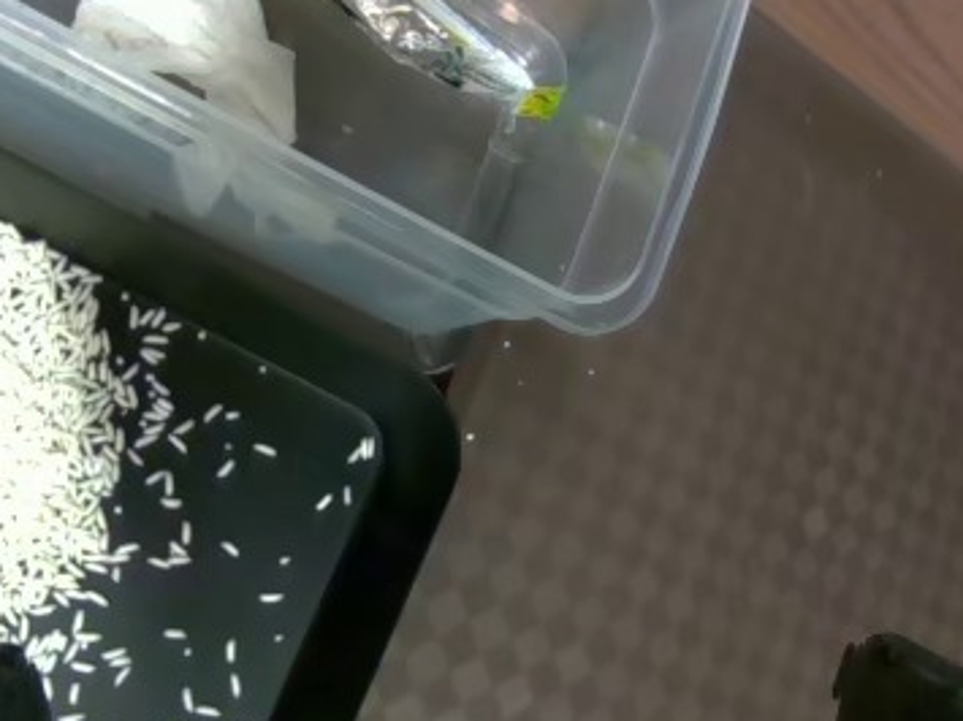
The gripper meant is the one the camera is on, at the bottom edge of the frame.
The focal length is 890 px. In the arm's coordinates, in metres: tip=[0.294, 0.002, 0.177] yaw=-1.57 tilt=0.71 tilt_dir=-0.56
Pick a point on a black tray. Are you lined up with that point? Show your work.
Black tray: pixel (324, 397)
Going straight down, the gripper lands at: (176, 560)
Error right in the picture ~ 0.044 m
Error up in the picture ~ 0.051 m
Picture right, in the arm's axes = (cos(yaw), sin(yaw)) = (cos(-1.57), sin(-1.57)) = (0.001, -1.000)
Picture up, in the arm's axes = (-sin(yaw), cos(yaw)) = (1.000, 0.001)
Move = error right * picture right + error up * picture up = 0.044 * (0.001, -1.000) + 0.051 * (1.000, 0.001) = (0.051, -0.044) m
Target = tip + move = (0.294, 0.002) + (0.051, -0.044) = (0.345, -0.042) m
Length of the move = sqrt(0.051**2 + (-0.044)**2) = 0.067 m
Lined up (within 0.02 m)? 0.067 >= 0.02, so no
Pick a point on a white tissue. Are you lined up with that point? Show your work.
White tissue: pixel (172, 12)
Going straight down, the gripper lands at: (176, 560)
Error right in the picture ~ -0.012 m
Error up in the picture ~ 0.155 m
Picture right, in the arm's axes = (cos(yaw), sin(yaw)) = (cos(-1.57), sin(-1.57)) = (0.001, -1.000)
Picture up, in the arm's axes = (-sin(yaw), cos(yaw)) = (1.000, 0.001)
Move = error right * picture right + error up * picture up = -0.012 * (0.001, -1.000) + 0.155 * (1.000, 0.001) = (0.155, 0.012) m
Target = tip + move = (0.294, 0.002) + (0.155, 0.012) = (0.449, 0.014) m
Length of the move = sqrt(0.155**2 + 0.012**2) = 0.155 m
Lined up (within 0.02 m)? 0.155 >= 0.02, so no
